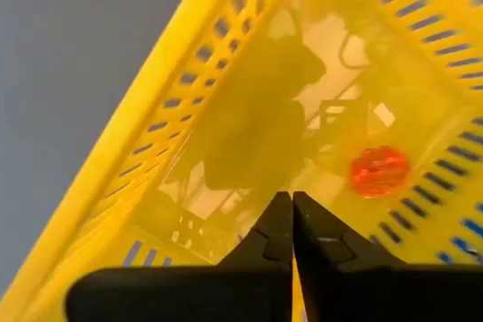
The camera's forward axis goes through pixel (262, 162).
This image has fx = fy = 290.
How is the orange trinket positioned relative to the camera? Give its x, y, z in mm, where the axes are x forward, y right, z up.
(119, 49, -4)
